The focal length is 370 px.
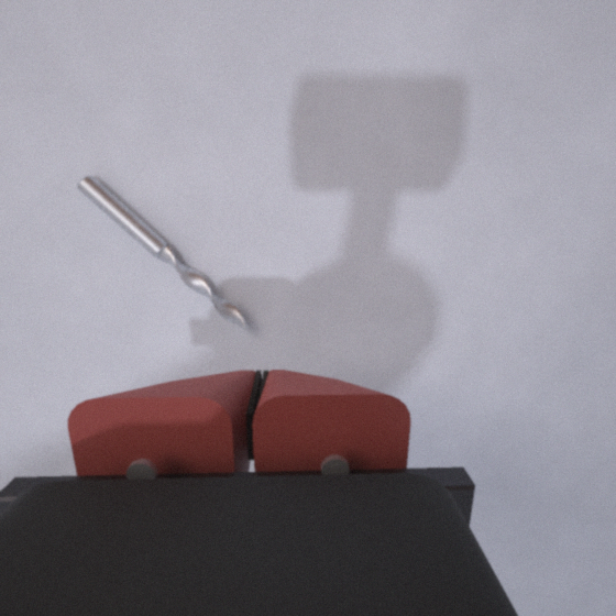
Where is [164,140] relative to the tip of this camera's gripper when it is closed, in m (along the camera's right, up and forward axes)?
(-0.038, 0.086, 0.020)

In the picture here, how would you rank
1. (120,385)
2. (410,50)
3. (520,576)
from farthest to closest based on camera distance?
(520,576) → (120,385) → (410,50)

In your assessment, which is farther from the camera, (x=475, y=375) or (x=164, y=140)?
(x=475, y=375)

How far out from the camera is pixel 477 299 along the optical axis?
0.156 meters

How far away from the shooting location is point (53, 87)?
0.128 meters

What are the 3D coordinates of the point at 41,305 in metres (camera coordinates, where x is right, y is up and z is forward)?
(-0.109, 0.001, 0.151)

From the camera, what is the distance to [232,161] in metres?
0.137

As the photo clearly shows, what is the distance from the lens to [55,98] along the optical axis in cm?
12.9

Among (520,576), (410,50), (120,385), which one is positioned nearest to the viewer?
(410,50)

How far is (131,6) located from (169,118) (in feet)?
0.113

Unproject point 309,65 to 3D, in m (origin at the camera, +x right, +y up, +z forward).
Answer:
(0.001, 0.084, 0.128)

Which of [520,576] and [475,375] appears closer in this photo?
[475,375]

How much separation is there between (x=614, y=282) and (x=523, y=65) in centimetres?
9.5

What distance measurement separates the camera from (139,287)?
0.491 feet

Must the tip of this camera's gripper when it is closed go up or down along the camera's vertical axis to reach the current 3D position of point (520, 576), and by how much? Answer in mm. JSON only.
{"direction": "down", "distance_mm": 125}

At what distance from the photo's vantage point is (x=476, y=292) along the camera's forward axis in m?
0.155

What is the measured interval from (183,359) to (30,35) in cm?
12.5

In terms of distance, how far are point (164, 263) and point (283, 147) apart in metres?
0.064

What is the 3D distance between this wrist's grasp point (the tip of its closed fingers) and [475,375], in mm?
104

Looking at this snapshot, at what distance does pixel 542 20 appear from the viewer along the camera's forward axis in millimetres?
126

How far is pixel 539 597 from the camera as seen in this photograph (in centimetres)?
21.1

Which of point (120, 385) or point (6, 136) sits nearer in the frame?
point (6, 136)

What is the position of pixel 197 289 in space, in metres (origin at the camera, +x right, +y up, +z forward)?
(-0.044, 0.007, 0.146)

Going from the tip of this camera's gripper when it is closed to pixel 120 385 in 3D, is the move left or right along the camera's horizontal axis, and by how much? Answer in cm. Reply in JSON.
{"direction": "left", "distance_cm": 6.9}

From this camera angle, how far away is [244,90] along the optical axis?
130mm

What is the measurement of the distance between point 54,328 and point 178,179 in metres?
0.082
